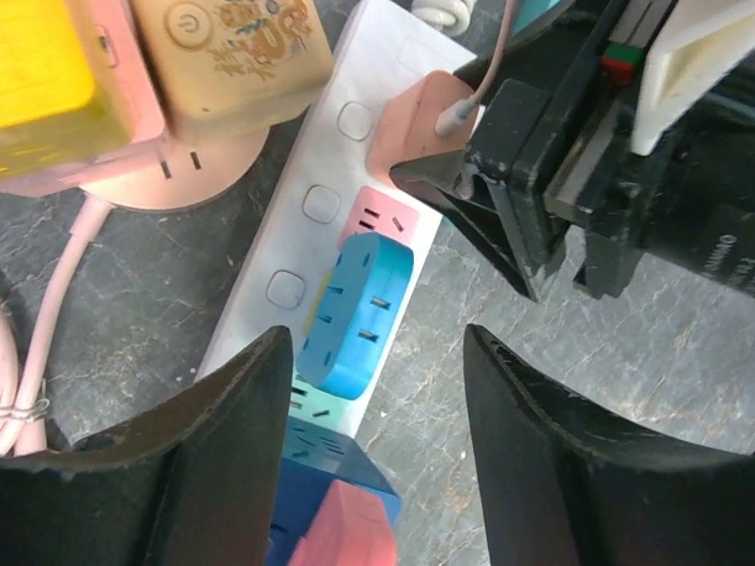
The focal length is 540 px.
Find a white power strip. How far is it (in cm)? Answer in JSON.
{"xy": [391, 50], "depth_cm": 25.1}
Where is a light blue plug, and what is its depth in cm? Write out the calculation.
Location: (361, 300)
Opposite edges: (325, 390), (387, 238)
Apparent size = √((387 − 325)² + (390 − 238)²) = 164 px
Real size ≈ 6.1 cm
Distance = focal length × real size ÷ apparent size = 540 × 6.1 ÷ 164 = 20.1 cm
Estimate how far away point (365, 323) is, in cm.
19.8
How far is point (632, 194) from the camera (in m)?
0.108
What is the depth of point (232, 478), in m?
0.088
